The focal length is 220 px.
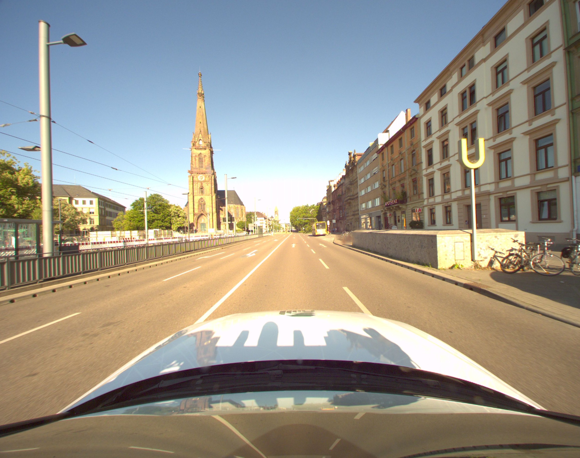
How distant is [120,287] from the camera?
7094 mm

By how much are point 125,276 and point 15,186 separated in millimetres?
65417

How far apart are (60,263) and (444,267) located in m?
13.4

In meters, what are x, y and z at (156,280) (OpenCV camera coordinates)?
(-4.93, 1.87, 7.81)

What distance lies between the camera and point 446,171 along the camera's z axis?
74.9 feet

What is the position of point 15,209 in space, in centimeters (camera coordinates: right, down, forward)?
(-5993, -394, 4665)

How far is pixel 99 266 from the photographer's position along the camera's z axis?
914cm

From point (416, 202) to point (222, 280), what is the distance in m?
28.2

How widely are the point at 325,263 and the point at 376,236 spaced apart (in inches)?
186

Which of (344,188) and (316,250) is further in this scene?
(344,188)

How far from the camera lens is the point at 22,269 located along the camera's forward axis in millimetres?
6622

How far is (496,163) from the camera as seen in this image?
56.2 feet

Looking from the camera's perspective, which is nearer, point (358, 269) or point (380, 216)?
point (358, 269)

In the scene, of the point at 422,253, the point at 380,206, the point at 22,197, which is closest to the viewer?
the point at 422,253

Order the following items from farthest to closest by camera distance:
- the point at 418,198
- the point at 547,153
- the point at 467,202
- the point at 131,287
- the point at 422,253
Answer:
the point at 418,198, the point at 467,202, the point at 547,153, the point at 422,253, the point at 131,287

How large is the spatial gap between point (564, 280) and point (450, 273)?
8.58ft

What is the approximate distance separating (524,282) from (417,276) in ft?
7.99

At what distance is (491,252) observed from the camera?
298 inches

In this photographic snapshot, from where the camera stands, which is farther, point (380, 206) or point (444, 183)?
point (380, 206)

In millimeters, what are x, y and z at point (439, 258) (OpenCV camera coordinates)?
(5070, 1062, 7557)

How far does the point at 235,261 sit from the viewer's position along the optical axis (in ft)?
39.3

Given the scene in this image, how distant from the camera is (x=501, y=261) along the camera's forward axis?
7.54m

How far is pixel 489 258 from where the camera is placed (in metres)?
7.56
